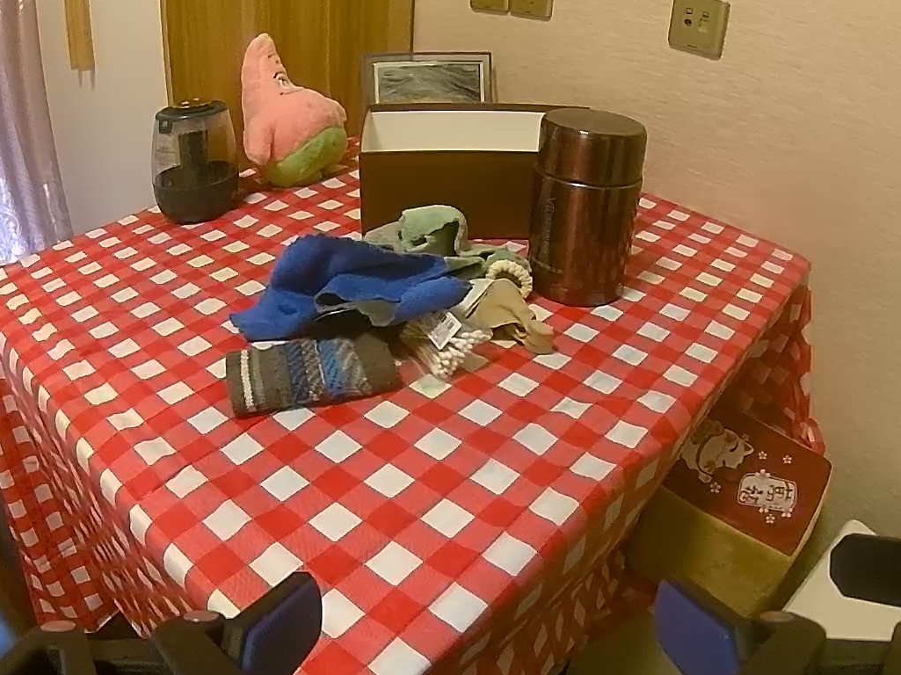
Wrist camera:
[request] i wonder if the brown metal canister at pixel x=587, y=178 is wider than 200 millimeters
True or false?
[reply] false
[request] Checking: how far is the brown box at pixel x=470, y=158 from my camera right now, in millimetres? Number only.
[reply] 732
[request] Which is farther from the spot the photo was taken from, the brown metal canister at pixel x=587, y=178 or the pink-and-green plush toy at pixel x=294, y=131?
[reply] pink-and-green plush toy
